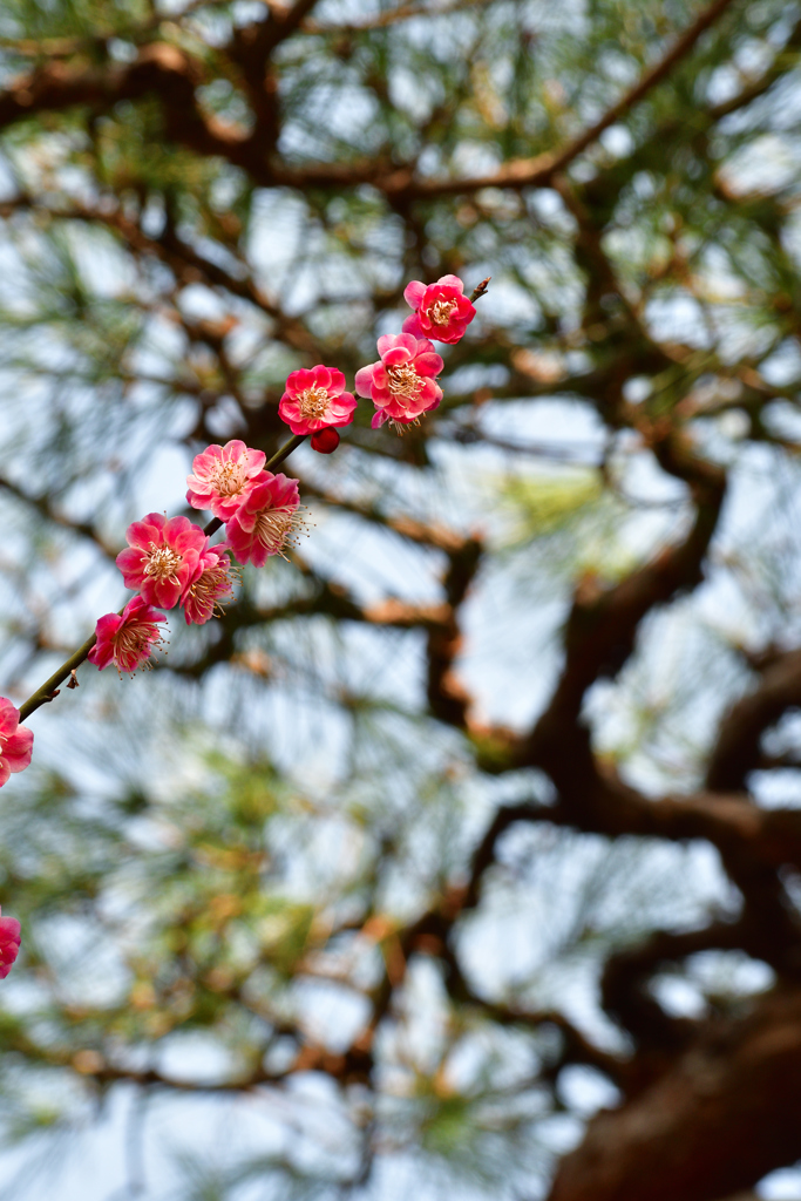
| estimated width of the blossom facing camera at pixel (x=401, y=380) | 2.5 centimeters |
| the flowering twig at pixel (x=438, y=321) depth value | 47.2 centimeters |
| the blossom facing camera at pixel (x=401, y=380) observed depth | 47.2 centimeters |
